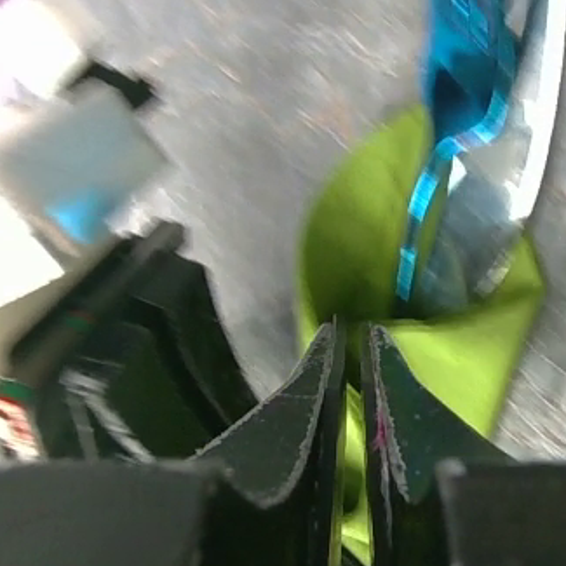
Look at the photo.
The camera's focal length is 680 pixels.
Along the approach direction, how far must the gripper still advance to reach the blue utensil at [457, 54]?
3.6 centimetres.

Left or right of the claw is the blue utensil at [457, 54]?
Right.

